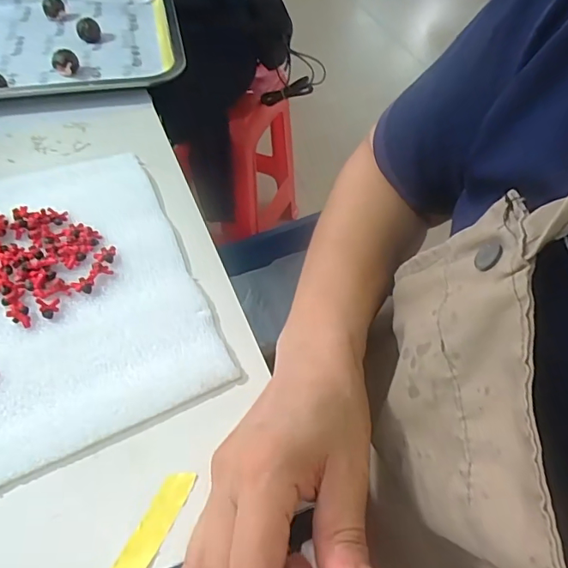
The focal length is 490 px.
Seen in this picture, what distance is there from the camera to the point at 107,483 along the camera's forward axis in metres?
0.26

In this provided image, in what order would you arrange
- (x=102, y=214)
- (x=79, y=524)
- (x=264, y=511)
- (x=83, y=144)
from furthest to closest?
1. (x=83, y=144)
2. (x=102, y=214)
3. (x=79, y=524)
4. (x=264, y=511)

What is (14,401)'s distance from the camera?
0.922ft

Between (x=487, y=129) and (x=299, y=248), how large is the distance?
952mm

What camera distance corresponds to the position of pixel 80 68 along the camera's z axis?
1.709ft

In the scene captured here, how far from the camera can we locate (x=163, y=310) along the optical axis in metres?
0.33

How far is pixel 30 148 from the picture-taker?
0.43 metres

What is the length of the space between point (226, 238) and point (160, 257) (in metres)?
0.80

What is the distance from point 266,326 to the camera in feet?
3.73

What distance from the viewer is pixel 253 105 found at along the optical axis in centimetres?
109.6

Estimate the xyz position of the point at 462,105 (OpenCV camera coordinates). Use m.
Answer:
(0.093, -0.092, 0.252)

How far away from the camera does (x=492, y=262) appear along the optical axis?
19.0 cm

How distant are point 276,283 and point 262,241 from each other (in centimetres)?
11.6

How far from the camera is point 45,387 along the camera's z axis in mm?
287

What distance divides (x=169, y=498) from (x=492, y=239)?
204 mm

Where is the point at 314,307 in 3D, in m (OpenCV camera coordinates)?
(0.016, 0.013, 0.262)

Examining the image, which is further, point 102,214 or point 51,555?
point 102,214

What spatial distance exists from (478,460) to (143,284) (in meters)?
0.24

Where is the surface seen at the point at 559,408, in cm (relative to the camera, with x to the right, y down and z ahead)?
(10.7, 4.8, 18.8)

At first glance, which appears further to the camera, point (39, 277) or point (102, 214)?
point (102, 214)

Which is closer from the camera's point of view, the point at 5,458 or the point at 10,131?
the point at 5,458

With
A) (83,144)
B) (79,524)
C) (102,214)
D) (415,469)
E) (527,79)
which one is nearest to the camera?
(527,79)

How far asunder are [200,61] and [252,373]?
0.82m
